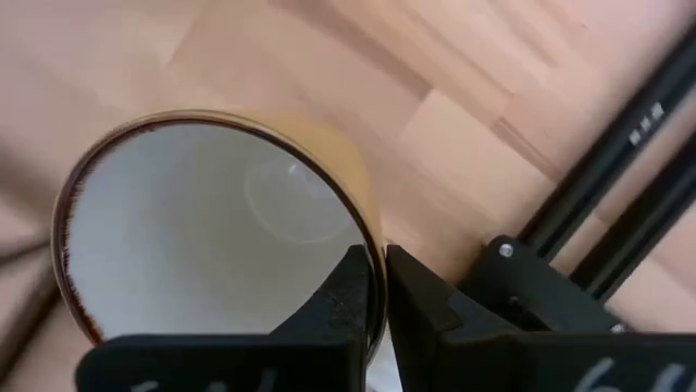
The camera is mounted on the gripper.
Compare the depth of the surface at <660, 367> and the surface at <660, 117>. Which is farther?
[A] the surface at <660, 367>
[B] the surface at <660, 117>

[B]

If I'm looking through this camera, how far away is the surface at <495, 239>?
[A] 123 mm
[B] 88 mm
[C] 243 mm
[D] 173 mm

[C]

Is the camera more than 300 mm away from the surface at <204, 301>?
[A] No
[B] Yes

[A]

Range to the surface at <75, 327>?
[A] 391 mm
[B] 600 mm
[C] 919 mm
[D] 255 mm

[D]

